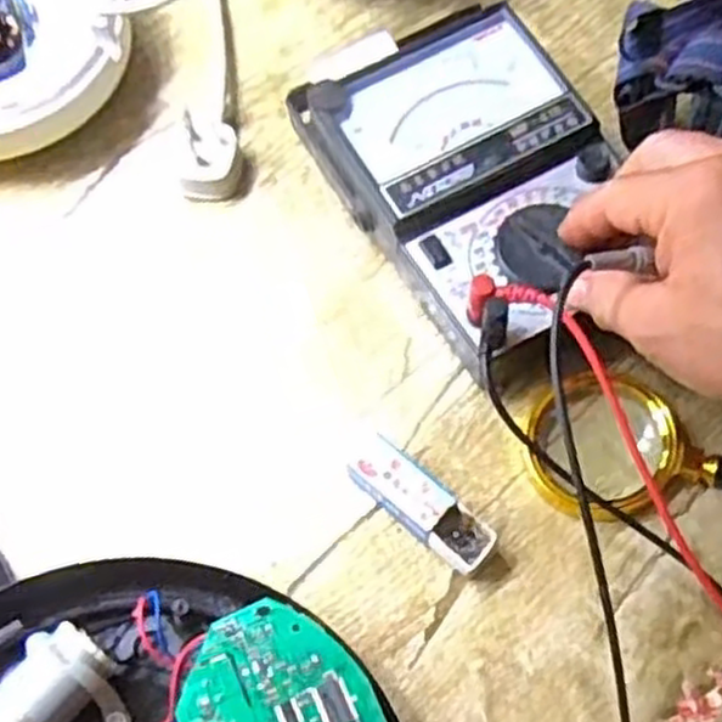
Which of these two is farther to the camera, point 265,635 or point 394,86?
point 394,86

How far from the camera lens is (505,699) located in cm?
37.1

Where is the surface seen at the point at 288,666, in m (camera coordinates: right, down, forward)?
(-0.028, 0.119, 0.349)

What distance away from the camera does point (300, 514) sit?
424 mm

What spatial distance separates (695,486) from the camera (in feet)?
1.329

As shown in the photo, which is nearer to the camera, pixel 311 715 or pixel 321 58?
pixel 311 715

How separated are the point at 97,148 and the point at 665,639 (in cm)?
38.7

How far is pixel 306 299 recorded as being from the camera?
485 millimetres

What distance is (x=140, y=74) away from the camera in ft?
1.799

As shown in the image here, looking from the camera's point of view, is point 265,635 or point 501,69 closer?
point 265,635

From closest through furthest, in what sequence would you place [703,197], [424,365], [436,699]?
[703,197]
[436,699]
[424,365]

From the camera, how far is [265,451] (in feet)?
1.463

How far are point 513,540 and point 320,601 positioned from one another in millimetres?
90

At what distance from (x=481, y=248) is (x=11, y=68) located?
278 millimetres

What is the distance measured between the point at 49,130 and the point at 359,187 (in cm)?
17.2

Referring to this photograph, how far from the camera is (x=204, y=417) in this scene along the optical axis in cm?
46.1

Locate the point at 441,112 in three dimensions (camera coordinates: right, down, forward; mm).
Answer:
(40, -117, 467)

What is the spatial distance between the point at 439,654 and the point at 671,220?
19.8 cm

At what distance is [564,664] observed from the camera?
1.232 ft

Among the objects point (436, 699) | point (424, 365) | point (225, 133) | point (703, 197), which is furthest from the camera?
point (225, 133)

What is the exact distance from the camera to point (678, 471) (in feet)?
1.326

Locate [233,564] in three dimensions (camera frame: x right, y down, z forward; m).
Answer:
(-0.057, 0.092, 0.413)

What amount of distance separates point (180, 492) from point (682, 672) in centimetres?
24.4
